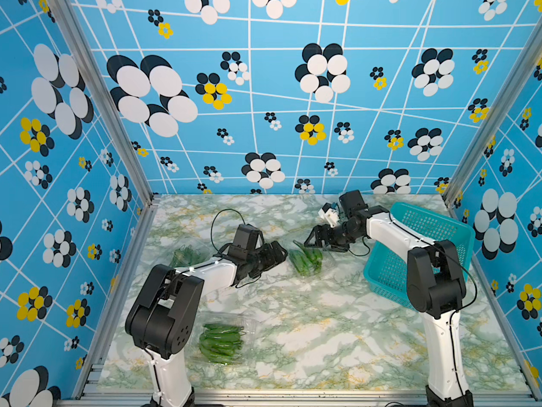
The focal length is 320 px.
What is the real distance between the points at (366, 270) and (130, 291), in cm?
72.0
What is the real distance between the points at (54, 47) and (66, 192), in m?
0.350
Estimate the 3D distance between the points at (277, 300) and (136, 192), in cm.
68.6
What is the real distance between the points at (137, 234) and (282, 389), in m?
0.760
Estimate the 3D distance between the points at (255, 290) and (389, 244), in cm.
44.4
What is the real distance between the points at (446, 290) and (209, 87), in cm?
81.7
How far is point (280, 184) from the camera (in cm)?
122.2
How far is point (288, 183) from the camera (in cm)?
122.8
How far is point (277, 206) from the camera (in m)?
1.201
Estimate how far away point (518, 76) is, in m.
0.871
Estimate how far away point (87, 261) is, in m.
0.894
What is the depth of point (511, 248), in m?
0.944
